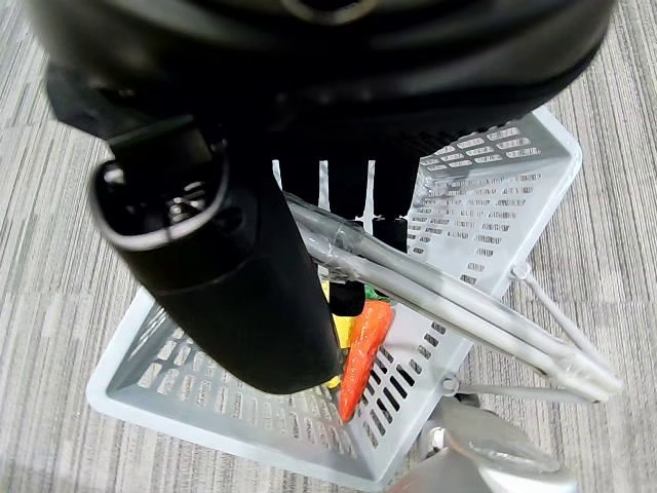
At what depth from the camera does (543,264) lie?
0.572 meters

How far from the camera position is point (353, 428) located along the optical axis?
1.086 ft

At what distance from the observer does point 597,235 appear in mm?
562

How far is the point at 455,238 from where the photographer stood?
0.353 meters

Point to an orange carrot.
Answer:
[365, 354]

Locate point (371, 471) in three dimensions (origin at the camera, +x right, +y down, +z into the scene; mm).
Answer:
(40, 197, 280)

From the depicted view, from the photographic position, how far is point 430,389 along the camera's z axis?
0.917ft

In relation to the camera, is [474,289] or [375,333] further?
[375,333]

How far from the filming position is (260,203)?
53 millimetres

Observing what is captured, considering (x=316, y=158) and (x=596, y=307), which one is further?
(x=596, y=307)

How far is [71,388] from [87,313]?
6.86 inches

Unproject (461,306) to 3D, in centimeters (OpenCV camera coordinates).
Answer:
(5.6, 2.2, 13.0)

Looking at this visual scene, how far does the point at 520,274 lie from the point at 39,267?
3.791ft

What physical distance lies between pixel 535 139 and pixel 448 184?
0.142 metres

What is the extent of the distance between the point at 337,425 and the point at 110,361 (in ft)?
0.757

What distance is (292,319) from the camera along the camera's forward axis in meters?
0.063

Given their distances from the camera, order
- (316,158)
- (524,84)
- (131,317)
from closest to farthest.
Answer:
1. (524,84)
2. (316,158)
3. (131,317)

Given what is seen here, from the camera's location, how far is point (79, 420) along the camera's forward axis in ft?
2.272
